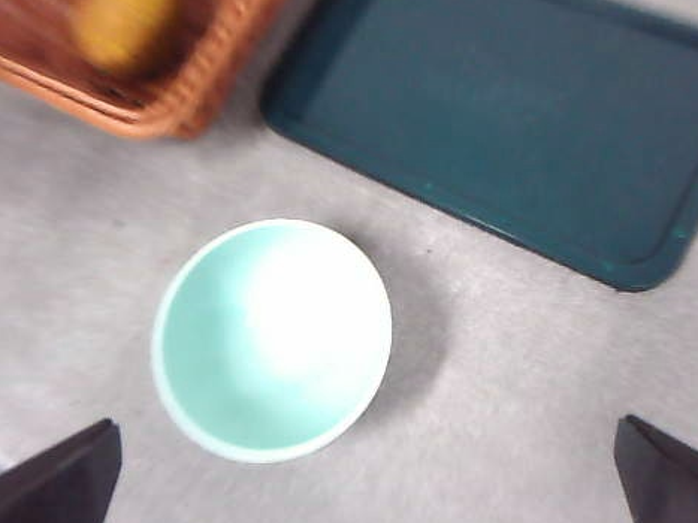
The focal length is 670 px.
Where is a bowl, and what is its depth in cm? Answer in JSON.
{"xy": [274, 325], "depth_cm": 38.4}
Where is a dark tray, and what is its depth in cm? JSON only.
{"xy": [573, 121], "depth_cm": 38.7}
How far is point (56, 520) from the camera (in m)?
0.101
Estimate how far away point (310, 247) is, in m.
0.367
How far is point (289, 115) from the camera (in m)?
0.421
